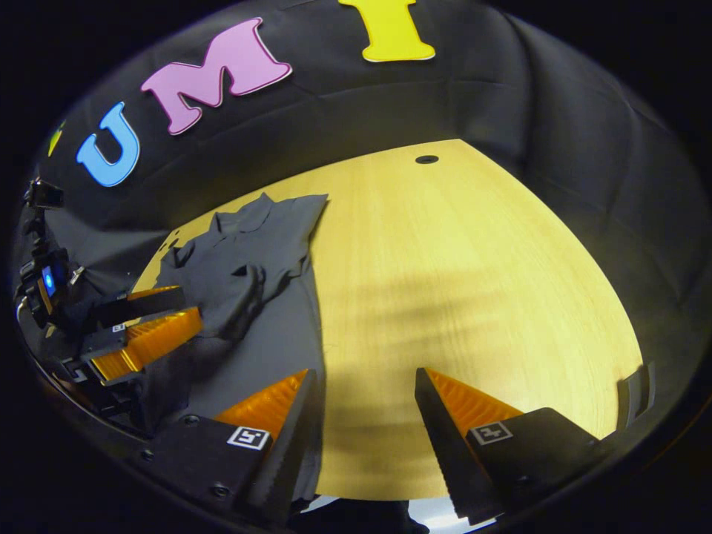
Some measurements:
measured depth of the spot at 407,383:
18.6 centimetres
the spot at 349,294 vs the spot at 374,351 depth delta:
6.2 centimetres
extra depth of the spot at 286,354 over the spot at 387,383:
4.5 centimetres
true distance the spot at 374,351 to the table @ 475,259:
16.7 centimetres
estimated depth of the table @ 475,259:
25.7 centimetres
